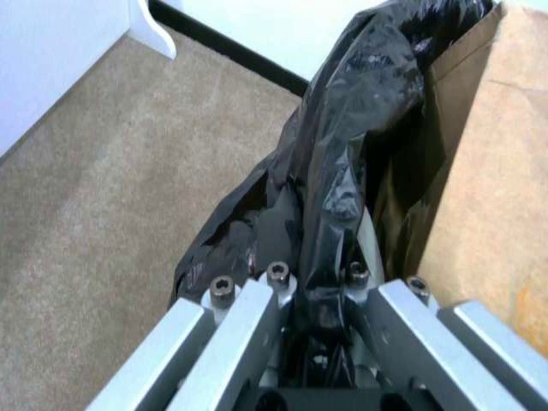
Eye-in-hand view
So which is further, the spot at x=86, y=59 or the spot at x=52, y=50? the spot at x=86, y=59
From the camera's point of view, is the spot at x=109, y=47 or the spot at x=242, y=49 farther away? the spot at x=242, y=49
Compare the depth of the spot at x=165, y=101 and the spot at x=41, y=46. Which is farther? the spot at x=165, y=101
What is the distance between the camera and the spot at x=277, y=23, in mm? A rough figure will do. roughly 830 mm
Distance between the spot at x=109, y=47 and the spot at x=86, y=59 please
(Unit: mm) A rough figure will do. roughly 90 mm
